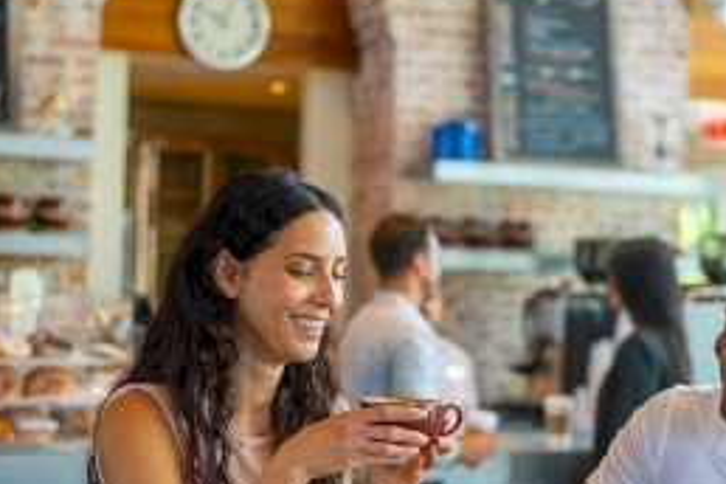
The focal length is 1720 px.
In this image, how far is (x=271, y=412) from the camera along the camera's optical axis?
2.66 meters

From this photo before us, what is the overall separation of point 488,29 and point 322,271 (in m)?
6.05

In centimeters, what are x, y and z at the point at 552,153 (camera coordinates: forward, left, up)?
(854, -94, 44)

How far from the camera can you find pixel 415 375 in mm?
4919

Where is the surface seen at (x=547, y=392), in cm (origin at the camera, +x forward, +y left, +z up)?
(792, -85, -70)

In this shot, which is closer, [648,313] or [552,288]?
[648,313]

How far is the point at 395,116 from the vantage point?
8328mm

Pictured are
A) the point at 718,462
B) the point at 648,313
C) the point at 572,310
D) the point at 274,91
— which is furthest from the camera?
the point at 274,91

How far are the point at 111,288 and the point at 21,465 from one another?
157 inches

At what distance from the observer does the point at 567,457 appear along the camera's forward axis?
5404mm

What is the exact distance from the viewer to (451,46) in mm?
8454

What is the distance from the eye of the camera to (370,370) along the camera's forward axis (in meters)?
5.03

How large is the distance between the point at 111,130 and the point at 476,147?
69.8 inches

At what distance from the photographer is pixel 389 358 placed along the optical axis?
16.3 ft

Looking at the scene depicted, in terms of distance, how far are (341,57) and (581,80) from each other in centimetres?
121

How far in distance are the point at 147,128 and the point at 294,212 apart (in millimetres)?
10250

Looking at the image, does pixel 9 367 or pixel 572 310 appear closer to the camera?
pixel 9 367

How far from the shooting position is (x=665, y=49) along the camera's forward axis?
29.2ft

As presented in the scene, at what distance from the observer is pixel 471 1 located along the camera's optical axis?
8.50m

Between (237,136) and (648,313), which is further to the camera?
(237,136)

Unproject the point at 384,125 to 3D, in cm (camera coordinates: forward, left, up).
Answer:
(843, -11, 57)

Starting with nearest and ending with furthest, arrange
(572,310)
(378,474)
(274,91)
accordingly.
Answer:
(378,474)
(572,310)
(274,91)

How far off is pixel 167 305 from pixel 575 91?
6.20 meters
